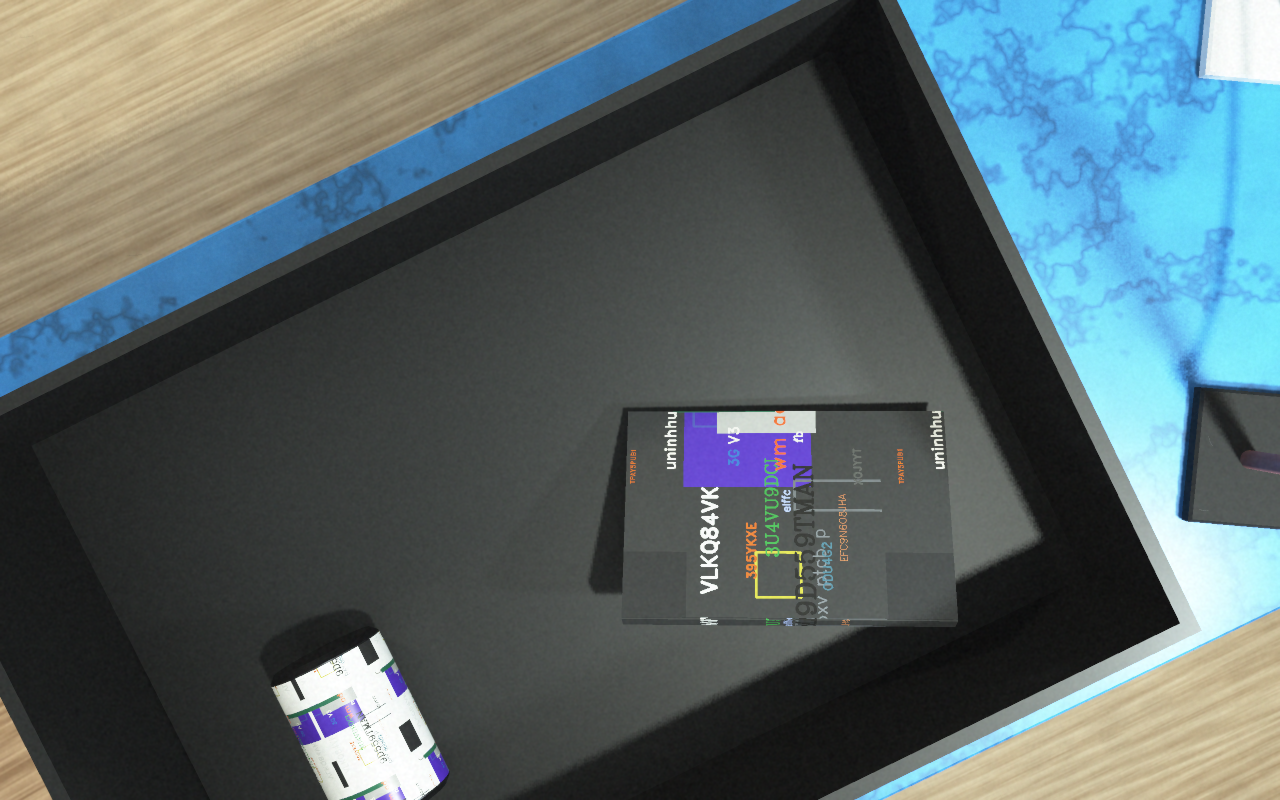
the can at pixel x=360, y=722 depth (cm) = 87.8
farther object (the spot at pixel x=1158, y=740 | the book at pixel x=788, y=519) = spot at pixel x=1158, y=740
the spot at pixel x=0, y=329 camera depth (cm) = 164.7
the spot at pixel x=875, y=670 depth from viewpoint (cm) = 95.0
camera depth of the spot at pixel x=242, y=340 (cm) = 94.0
